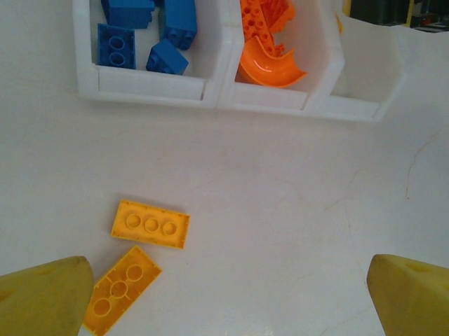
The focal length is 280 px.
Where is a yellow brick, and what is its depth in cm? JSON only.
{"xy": [142, 223], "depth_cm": 23.9}
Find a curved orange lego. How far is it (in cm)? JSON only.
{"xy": [262, 69], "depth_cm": 28.7}
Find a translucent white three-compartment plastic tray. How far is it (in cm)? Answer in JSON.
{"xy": [358, 90], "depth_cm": 38.8}
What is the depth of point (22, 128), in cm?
22.4
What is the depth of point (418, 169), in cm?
43.5
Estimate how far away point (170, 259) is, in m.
0.250
